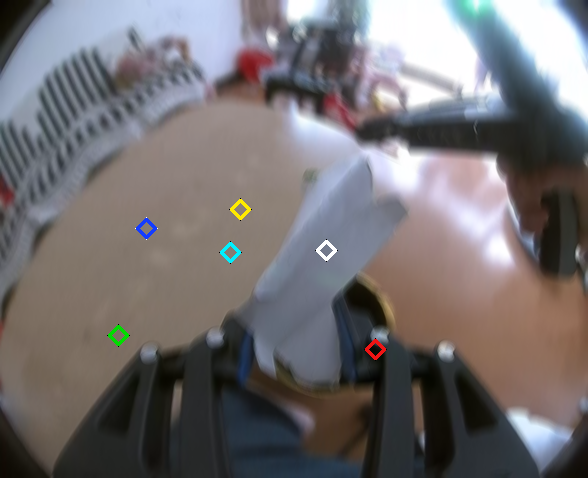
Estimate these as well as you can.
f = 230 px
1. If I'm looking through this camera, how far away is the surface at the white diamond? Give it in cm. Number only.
9.3
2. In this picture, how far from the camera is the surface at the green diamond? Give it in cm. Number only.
19.1
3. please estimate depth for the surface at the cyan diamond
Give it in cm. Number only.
25.3
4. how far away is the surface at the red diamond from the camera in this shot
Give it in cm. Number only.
7.2
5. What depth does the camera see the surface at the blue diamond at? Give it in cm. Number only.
27.7
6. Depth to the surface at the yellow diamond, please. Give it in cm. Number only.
28.9
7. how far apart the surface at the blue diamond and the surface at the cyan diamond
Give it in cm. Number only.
14.7
